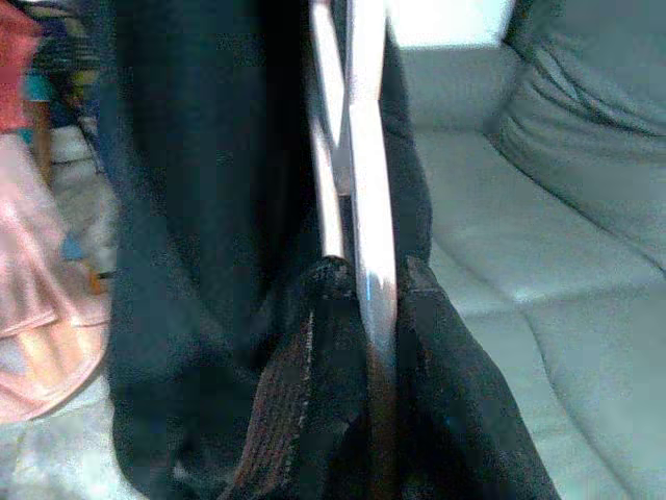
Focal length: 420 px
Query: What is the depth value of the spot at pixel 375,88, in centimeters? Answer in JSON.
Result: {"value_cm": 7.7}
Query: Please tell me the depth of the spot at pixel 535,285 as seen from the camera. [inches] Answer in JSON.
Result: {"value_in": 23.8}
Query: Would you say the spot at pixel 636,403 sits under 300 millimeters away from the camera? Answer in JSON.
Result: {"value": false}
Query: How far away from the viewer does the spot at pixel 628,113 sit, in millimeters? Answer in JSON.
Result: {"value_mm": 705}
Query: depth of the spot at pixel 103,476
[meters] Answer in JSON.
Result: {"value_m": 0.792}
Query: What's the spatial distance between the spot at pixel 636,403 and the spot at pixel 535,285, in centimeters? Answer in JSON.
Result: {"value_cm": 19.0}
